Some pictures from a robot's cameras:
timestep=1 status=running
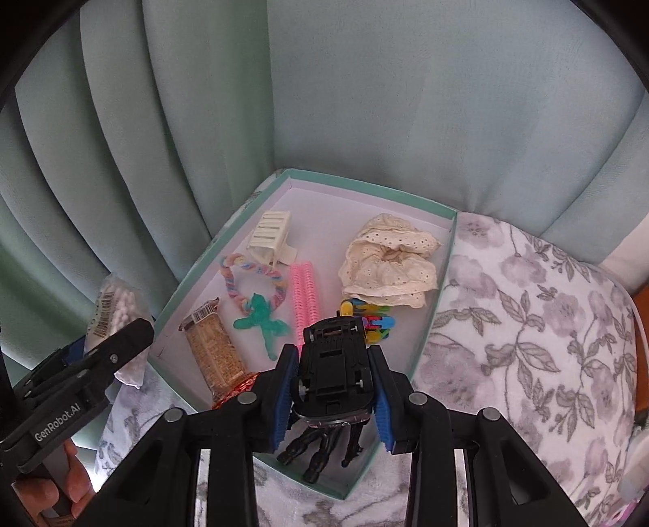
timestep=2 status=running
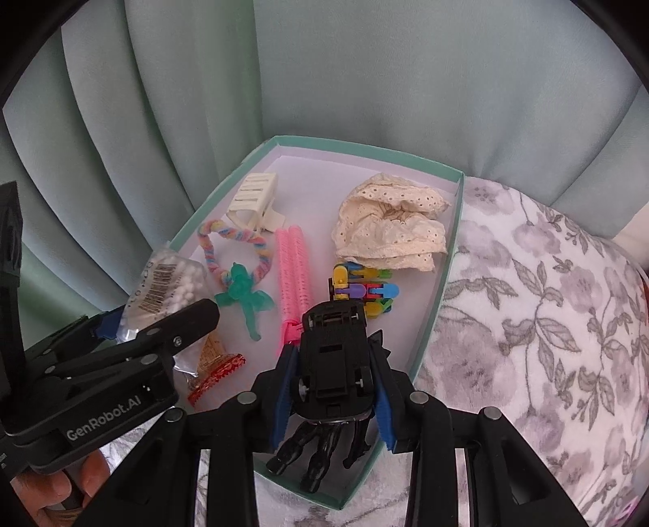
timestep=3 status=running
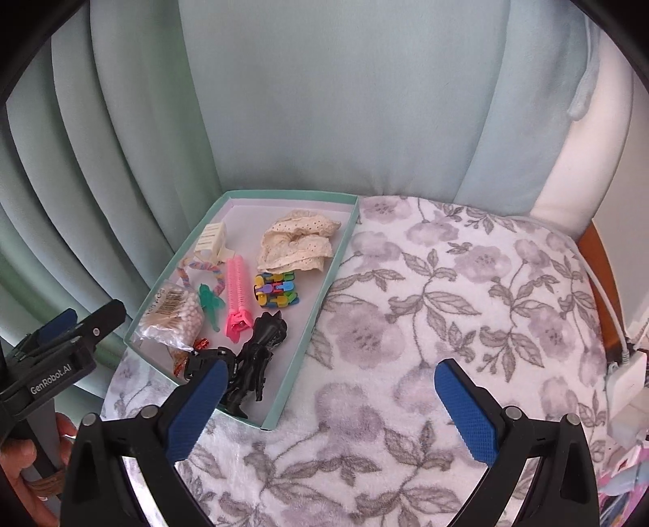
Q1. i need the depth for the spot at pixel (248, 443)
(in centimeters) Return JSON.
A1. {"answer_cm": 19.0}

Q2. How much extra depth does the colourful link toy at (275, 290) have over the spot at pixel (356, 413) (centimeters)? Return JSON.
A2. {"answer_cm": 4.7}

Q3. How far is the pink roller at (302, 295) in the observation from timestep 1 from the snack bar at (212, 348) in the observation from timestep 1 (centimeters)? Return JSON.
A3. {"answer_cm": 9.3}

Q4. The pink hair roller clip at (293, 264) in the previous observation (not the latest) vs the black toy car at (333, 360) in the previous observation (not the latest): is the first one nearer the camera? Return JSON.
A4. {"answer": false}

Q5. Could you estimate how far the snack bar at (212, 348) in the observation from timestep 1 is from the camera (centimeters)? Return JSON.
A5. {"answer_cm": 19.5}

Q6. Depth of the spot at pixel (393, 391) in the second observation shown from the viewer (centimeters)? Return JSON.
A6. {"answer_cm": 8.1}

